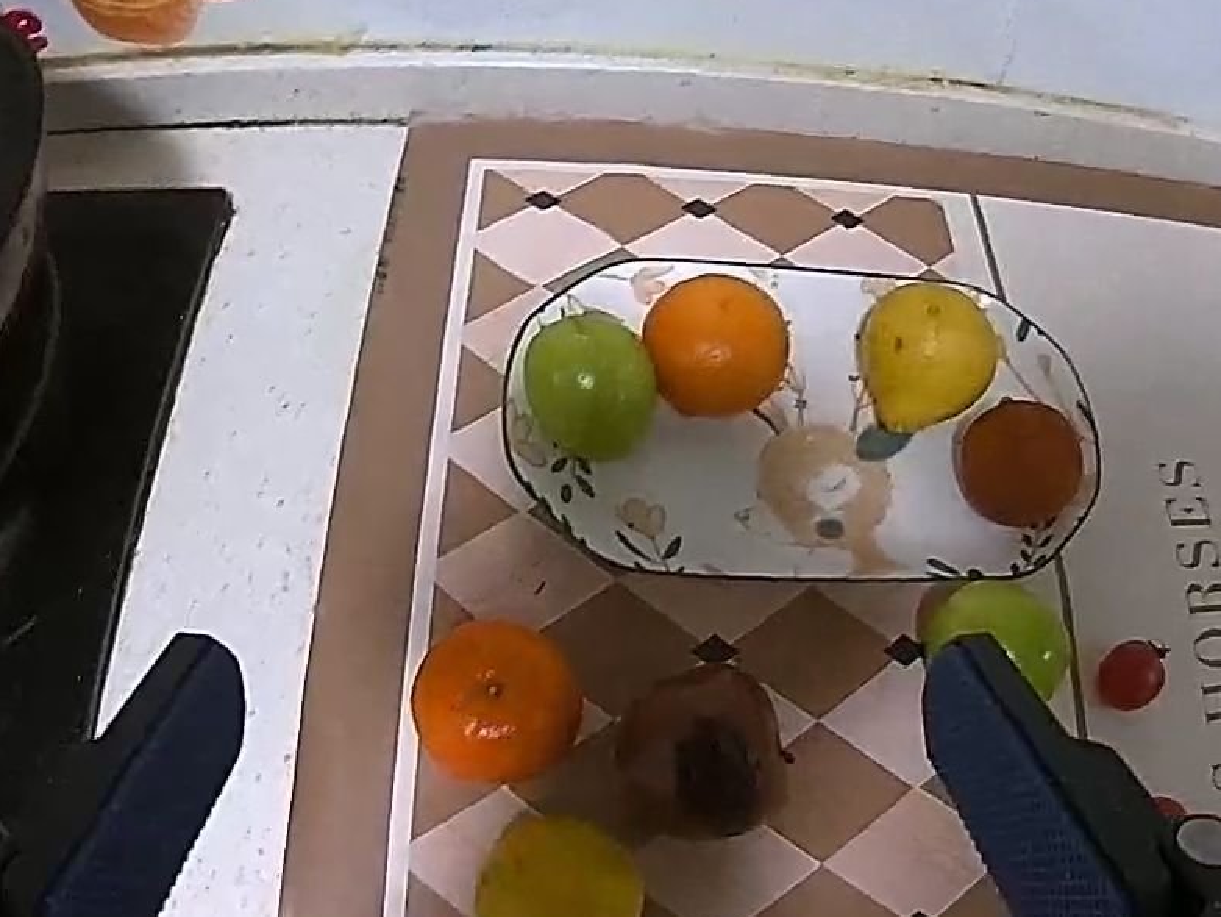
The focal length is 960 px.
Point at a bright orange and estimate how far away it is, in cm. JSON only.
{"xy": [714, 339], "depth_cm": 39.7}
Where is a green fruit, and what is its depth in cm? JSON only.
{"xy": [592, 381], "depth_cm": 38.3}
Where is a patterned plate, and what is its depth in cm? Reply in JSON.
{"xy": [775, 488], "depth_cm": 41.3}
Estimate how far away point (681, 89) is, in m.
0.518
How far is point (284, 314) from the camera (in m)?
0.465
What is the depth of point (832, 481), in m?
0.415
